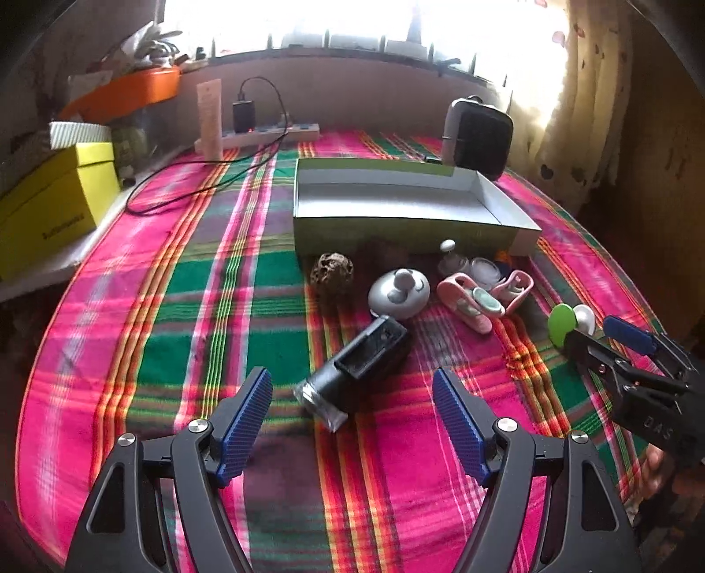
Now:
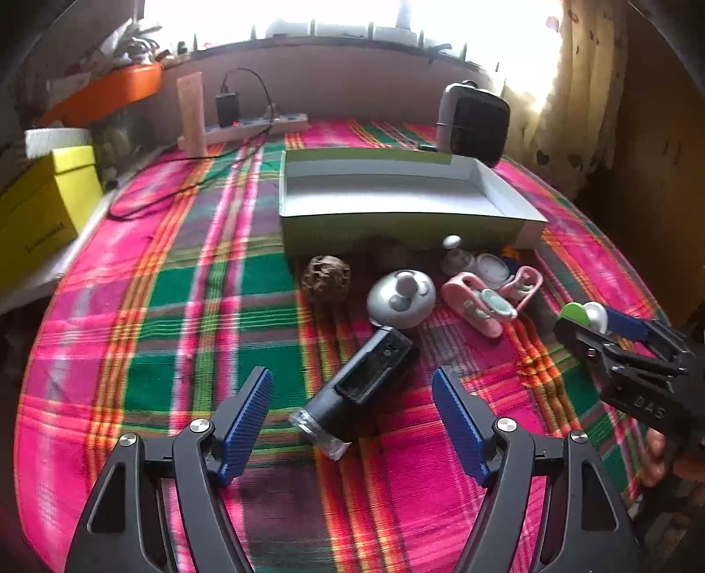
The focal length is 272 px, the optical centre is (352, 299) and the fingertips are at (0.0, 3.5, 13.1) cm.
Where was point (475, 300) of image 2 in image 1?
[467, 298]
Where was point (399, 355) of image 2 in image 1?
[394, 339]
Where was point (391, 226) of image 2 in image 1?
[395, 230]
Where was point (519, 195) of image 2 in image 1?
[517, 206]
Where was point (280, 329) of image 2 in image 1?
[289, 316]
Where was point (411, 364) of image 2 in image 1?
[405, 349]
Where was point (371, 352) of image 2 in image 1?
[369, 335]
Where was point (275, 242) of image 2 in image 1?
[286, 241]
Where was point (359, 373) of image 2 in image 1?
[358, 354]
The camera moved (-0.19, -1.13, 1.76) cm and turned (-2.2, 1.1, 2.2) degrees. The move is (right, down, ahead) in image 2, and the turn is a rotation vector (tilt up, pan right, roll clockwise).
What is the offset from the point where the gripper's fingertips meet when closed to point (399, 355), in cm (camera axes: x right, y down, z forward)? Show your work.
Same point in image 1: (394, 339)
Lens distortion: small
With the camera's turn undone = (394, 339) rotated by (2.2, -1.1, -2.2) degrees = (390, 327)
Disparity in y = 327 − 355 = -28 px
Pixels from centre = 327 − 299 = 28 px
Depth = (focal length × move down − pixels from centre × move ahead) ÷ disparity = (272 × (-1.13) − 28 × 1.76) ÷ (-28) = (-307.36 − 49.28) ÷ (-28) = -356.64 ÷ (-28) = 12.7 cm
Right of the camera = (x − centre x) × depth ÷ focal length = (399 − 352) × 12.7 ÷ 272 = 2.2 cm
Down from the camera = (y − centre y) × depth ÷ focal length = (355 − 299) × 12.7 ÷ 272 = 2.6 cm
Offset = (right, down, depth) − fingertips = (2.2, 2.6, 12.7) − (0.0, 3.5, 13.1) = (2.2, -0.9, -0.4) cm
Is that point where the fingertips would close? maybe
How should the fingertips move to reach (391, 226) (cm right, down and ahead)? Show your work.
Same point in image 1: (395, 230)
Lens distortion: small
With the camera's turn undone = (395, 230) rotated by (2.2, -1.1, -2.2) degrees = (387, 217)
Disparity in y = 217 − 226 = -9 px, too small to triangulate
Estimated depth ≈ 18.1 cm
Right of the camera ≈ 2.7 cm
Down from the camera ≈ -5.0 cm
Offset = (right, down, depth) − fingertips = (2.7, -5.0, 18.1) − (0.0, 3.5, 13.1) = (2.7, -8.5, 5.0) cm
Is that point where the fingertips would close? no
